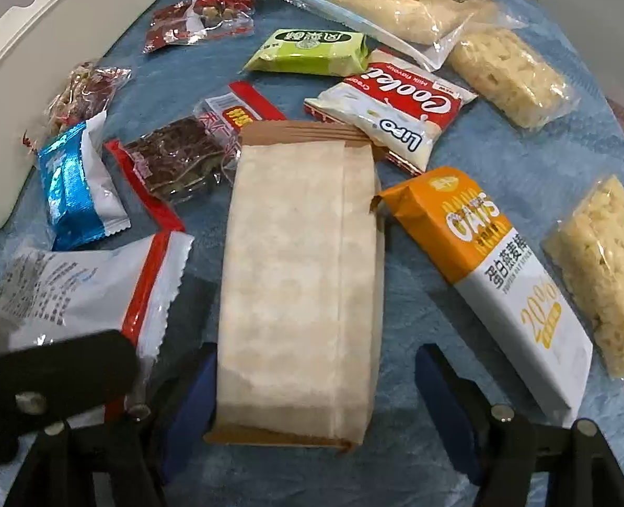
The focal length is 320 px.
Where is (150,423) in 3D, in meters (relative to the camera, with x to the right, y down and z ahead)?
(-0.040, 0.042, 0.064)

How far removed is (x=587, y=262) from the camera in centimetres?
9.9

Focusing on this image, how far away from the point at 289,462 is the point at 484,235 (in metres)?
0.110

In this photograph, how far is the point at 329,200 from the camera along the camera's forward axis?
11.8 centimetres

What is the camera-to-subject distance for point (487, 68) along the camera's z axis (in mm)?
139

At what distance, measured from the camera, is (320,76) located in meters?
0.165

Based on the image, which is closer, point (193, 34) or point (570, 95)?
point (570, 95)

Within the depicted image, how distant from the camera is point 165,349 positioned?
0.117m

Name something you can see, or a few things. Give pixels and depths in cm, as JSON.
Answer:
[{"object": "tan paper-wrapped packet", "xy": [301, 269], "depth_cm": 10.9}]

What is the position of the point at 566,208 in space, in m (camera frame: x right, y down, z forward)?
(0.137, -0.025, 0.131)

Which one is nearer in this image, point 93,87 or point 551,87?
point 551,87

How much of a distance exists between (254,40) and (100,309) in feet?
0.630

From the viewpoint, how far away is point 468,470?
0.061 metres

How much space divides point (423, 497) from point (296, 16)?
0.297 meters

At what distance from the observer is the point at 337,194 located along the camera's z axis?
0.118m

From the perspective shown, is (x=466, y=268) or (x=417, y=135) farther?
(x=417, y=135)

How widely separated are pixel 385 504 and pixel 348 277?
9.1 cm

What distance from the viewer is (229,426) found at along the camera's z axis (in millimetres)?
90
